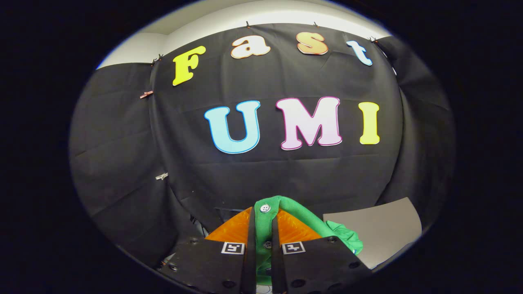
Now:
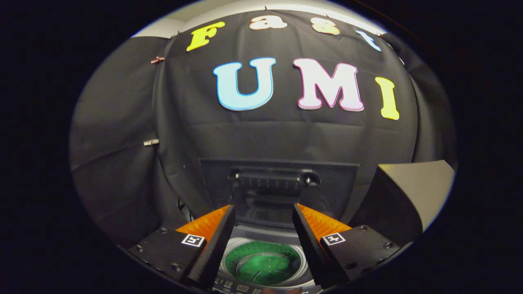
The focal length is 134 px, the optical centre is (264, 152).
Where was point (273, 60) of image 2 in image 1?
[257, 103]
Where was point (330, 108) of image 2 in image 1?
[309, 146]
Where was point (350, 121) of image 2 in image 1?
[327, 155]
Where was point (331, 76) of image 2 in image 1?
[311, 115]
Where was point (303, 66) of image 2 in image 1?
[285, 108]
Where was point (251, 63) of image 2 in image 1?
[238, 107]
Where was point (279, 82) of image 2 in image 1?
[264, 126]
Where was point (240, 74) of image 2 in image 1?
[229, 119]
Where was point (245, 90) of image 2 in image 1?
[236, 137]
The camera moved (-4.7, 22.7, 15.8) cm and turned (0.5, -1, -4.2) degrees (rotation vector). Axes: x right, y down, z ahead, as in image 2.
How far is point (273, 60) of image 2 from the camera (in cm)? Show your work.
Match in image 1: (257, 103)
Lens distortion: too large to triangulate
Estimated depth ≈ 50.1 cm
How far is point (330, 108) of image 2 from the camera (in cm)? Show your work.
Match in image 1: (309, 146)
Lens distortion: too large to triangulate
Estimated depth ≈ 54.1 cm
